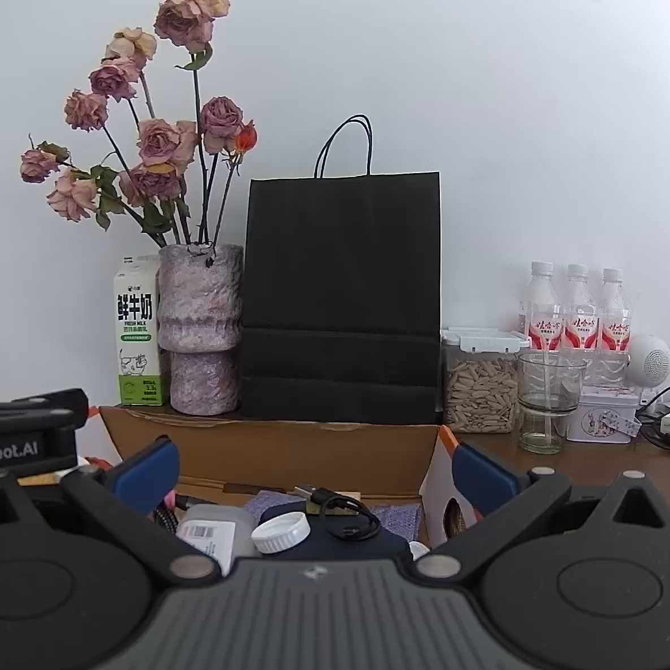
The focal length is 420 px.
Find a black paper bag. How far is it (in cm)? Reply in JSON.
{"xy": [339, 320], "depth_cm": 52.8}
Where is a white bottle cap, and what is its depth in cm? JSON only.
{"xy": [280, 533], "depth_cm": 19.4}
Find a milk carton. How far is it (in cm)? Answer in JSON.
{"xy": [136, 296], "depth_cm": 60.2}
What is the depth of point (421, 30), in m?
0.539
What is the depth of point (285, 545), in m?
0.192
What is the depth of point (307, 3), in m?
0.565
